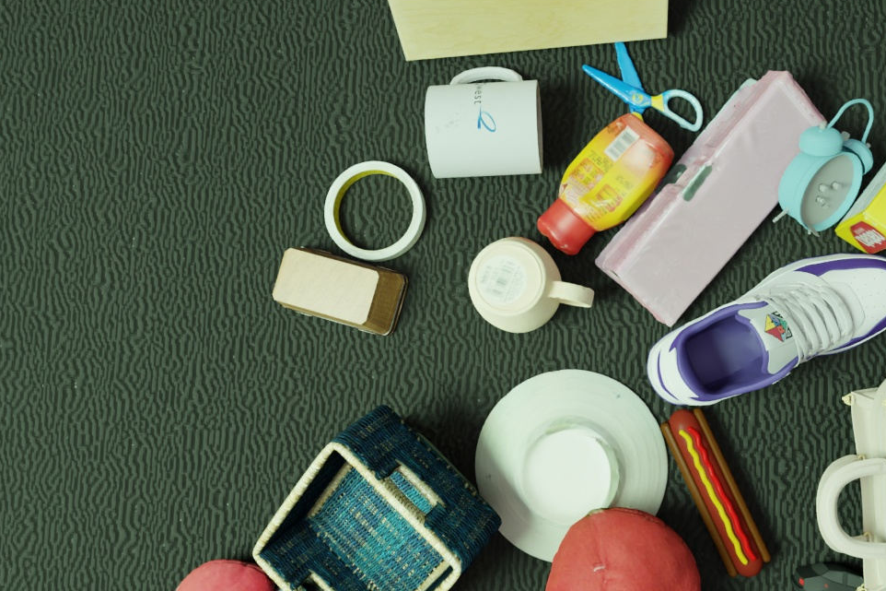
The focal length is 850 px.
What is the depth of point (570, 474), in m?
0.718
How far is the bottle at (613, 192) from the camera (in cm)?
76.4
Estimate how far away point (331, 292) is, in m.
0.746
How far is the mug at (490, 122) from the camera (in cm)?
77.7
